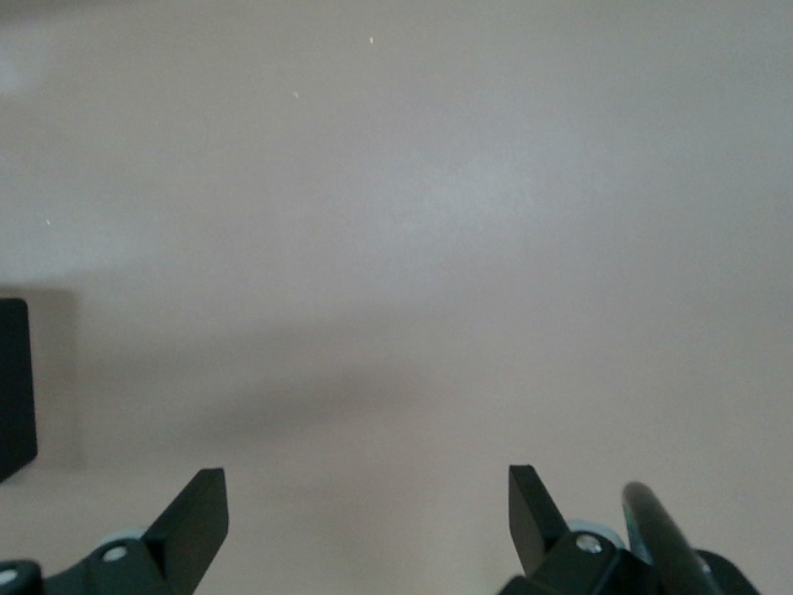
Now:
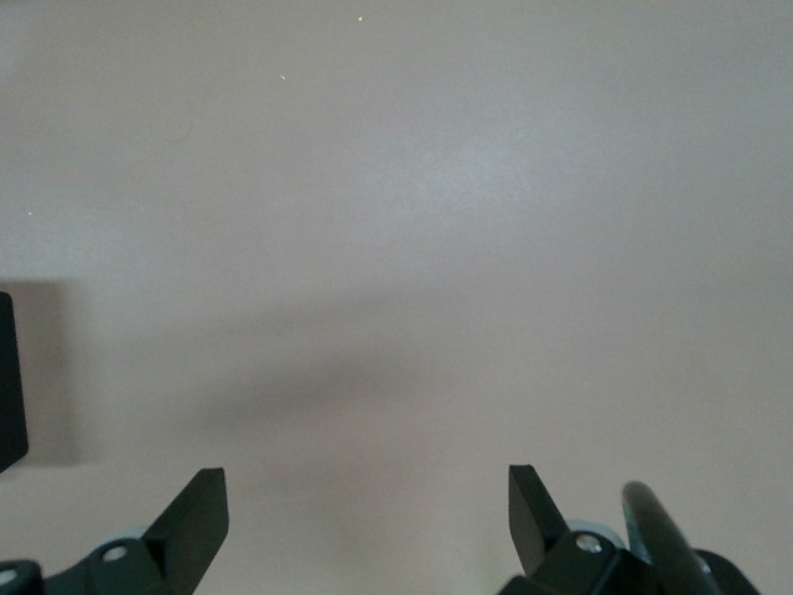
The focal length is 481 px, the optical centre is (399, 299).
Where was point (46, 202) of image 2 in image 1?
[64, 211]
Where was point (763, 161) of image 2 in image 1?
[762, 181]
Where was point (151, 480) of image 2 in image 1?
[156, 486]
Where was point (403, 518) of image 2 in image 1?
[405, 530]
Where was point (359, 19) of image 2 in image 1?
[370, 40]
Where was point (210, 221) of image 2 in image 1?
[221, 231]
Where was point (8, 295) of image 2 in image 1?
[23, 301]
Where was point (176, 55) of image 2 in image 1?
[194, 72]
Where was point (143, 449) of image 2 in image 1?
[148, 455]
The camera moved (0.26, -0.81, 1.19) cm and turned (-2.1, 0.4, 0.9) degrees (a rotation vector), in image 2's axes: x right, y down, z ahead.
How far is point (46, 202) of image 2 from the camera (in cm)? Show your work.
In image 1: (64, 211)
Lens distortion: small
Without the rotation = (64, 211) rotated by (2.1, -0.4, -0.9) degrees = (55, 198)
Shift in x = 55 − 46 = 9 px, too small to triangulate
Depth ≈ 60.1 cm
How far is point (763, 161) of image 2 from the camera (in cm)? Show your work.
In image 1: (762, 181)
Lens distortion: small
Without the rotation = (762, 181) rotated by (2.1, -0.4, -0.9) degrees = (758, 157)
Shift in x = 758 − 763 = -5 px, too small to triangulate
Depth ≈ 58.4 cm
